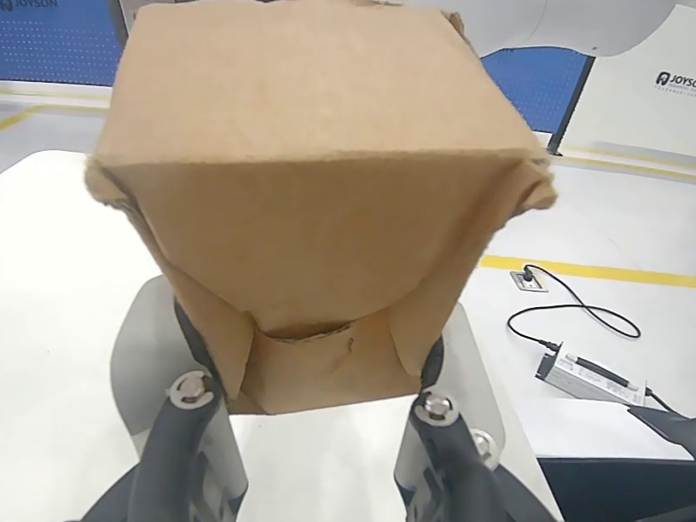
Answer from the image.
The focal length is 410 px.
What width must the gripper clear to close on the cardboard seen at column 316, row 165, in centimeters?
6.9
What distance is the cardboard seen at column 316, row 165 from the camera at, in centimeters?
5.8
